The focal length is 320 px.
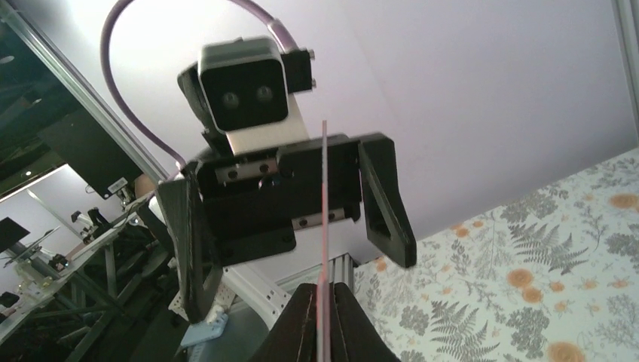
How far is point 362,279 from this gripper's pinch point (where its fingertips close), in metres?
0.732

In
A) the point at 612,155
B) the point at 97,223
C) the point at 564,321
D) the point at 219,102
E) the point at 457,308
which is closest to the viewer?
the point at 219,102

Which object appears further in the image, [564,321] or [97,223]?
[97,223]

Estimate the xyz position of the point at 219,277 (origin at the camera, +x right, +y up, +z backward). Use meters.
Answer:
(-0.057, -0.053, -0.183)

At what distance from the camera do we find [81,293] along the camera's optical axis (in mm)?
3101

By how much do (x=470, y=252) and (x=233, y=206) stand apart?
0.615 metres

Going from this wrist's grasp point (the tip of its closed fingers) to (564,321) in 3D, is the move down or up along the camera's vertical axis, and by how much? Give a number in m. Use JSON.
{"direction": "down", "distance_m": 0.172}

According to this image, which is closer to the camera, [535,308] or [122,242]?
[535,308]

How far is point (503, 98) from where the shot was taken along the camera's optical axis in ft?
2.212

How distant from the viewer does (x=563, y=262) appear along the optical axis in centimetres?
55.1

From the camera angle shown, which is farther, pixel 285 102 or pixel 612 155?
pixel 612 155

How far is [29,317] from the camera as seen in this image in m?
2.540

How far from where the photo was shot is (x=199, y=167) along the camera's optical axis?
0.194 meters

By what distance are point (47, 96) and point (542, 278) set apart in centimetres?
456.9

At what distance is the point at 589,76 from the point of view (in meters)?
0.642

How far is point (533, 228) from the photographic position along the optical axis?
2.101 ft

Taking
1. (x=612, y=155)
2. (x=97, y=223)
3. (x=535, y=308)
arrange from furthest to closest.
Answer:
(x=97, y=223) → (x=612, y=155) → (x=535, y=308)

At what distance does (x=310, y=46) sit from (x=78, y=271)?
3.545 metres

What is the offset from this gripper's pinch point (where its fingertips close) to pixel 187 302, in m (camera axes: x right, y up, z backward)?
(-0.054, -0.012, -0.030)

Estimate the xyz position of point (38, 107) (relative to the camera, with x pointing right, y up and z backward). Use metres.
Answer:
(-3.075, 0.830, -3.480)

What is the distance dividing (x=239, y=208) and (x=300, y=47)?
1.765 ft

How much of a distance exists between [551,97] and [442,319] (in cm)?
50.5

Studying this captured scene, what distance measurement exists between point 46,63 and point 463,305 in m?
0.983

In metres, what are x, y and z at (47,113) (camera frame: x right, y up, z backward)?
(-2.992, 0.769, -3.497)

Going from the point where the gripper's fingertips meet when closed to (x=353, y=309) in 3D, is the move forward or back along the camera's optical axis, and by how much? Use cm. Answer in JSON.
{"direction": "back", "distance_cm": 2.4}

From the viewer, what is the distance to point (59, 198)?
3.426 metres

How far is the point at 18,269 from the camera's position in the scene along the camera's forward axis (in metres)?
2.590
